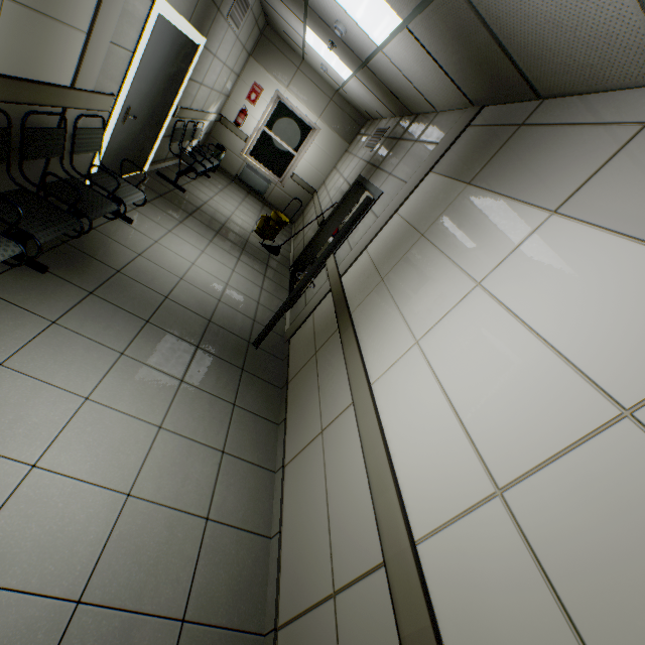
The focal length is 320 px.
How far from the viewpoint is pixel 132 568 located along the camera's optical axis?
166 cm

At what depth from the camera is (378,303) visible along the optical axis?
2.74 metres

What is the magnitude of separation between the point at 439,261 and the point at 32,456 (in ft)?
8.96

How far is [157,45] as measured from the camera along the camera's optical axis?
142 inches

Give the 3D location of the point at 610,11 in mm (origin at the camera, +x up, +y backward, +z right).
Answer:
(1359, -1409, 1257)

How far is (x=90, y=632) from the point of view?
4.65 ft

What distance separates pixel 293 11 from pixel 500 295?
5.68 m

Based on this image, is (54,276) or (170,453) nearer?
(170,453)

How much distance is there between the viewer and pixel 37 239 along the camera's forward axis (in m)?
2.25

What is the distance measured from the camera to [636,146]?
1.49 metres

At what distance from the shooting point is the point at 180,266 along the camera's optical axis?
13.3 ft

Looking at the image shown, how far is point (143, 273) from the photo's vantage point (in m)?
3.47

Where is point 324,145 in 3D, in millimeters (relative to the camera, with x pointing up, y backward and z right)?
(4662, -8500, 40)

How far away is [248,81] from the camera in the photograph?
7.71 m

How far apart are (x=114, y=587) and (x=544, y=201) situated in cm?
298

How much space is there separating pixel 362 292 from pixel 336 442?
4.82 feet

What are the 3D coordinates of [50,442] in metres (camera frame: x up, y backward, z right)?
(-0.69, -1.83, -1.55)

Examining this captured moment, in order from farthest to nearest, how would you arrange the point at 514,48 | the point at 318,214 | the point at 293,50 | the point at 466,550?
the point at 293,50 > the point at 318,214 > the point at 514,48 > the point at 466,550

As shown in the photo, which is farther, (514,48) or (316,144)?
(316,144)

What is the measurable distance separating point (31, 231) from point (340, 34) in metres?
4.01

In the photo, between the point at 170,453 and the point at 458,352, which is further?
the point at 170,453

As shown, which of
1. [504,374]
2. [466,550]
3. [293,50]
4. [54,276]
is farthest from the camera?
[293,50]

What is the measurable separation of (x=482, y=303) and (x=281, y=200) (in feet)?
27.4
